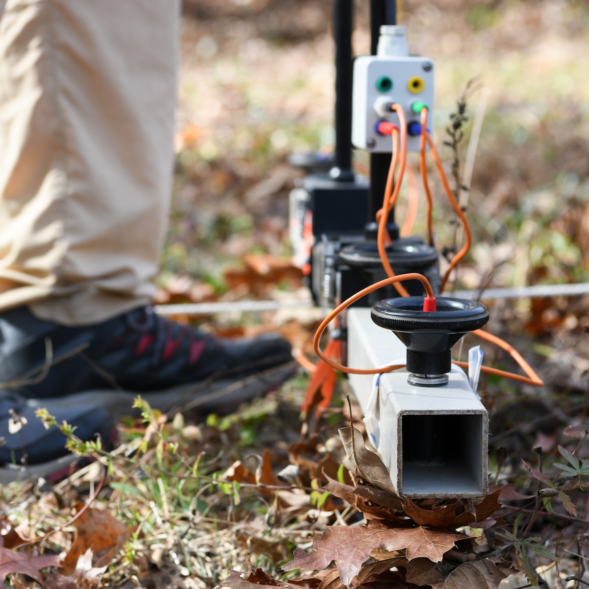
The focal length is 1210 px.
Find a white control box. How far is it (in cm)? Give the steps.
Pixel: (387, 91)
Edge pixels: (364, 149), (410, 56)
Span in pixels = sqrt((410 - 364)**2 + (149 - 56)**2) = 104 px
True span ~ 8.3 cm
Distance = focal length * true span / span in pixels = 1210 * 8.3 / 104 = 96.6 cm
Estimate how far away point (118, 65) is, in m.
1.161
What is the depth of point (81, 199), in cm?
117.7
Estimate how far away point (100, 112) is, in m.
1.179
